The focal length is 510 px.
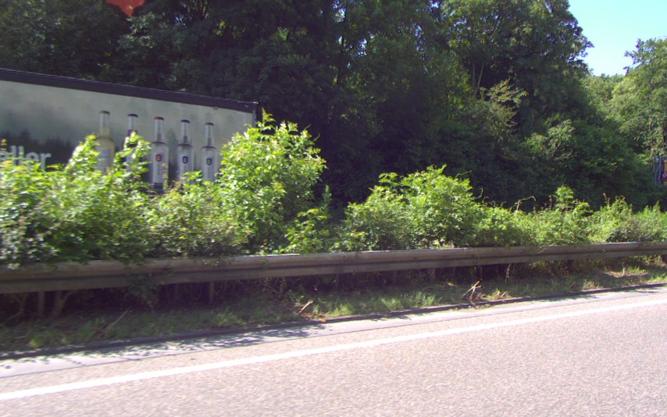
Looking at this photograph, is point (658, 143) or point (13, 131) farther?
point (658, 143)

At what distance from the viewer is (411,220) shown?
30.3ft

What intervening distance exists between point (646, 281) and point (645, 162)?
4449 centimetres

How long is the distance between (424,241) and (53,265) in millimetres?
5924

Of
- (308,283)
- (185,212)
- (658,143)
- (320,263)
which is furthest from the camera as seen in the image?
(658,143)

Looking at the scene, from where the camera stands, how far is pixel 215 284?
7.19m

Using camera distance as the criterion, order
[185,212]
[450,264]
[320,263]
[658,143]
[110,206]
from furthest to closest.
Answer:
1. [658,143]
2. [450,264]
3. [320,263]
4. [185,212]
5. [110,206]

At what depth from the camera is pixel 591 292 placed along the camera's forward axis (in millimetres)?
9423

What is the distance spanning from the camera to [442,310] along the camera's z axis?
748 centimetres

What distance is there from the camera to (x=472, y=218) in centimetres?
928

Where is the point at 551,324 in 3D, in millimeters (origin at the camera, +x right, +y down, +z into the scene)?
(2832, 1447, 6833)

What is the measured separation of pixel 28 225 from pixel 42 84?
7673 millimetres

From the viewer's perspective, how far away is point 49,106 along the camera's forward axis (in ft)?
38.7

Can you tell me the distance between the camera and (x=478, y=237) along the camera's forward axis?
9419 millimetres

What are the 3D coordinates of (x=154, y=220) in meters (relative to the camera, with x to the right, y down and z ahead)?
(-2.24, 0.14, 6.31)

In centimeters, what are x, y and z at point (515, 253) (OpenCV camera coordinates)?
(336, 79, 969)

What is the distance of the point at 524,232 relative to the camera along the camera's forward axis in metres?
9.63

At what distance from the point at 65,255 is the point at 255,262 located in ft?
7.62

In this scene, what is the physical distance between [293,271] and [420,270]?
3.16 m

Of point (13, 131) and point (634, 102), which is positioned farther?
point (634, 102)

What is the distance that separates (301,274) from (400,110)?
2593 centimetres

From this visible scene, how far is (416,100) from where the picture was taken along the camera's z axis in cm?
3024

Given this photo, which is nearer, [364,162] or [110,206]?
[110,206]
